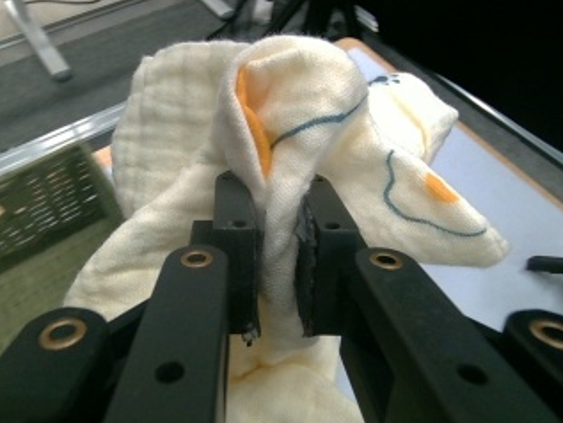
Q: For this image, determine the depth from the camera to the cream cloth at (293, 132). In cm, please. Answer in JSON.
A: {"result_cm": 10.3}
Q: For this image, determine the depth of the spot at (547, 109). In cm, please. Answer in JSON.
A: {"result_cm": 113.5}
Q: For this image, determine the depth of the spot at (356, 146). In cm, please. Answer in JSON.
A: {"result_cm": 11.9}
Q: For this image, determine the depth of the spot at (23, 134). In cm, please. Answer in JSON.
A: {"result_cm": 121.6}
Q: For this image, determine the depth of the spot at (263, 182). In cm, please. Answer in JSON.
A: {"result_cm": 10.2}
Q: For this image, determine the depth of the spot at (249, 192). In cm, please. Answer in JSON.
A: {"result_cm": 10.2}
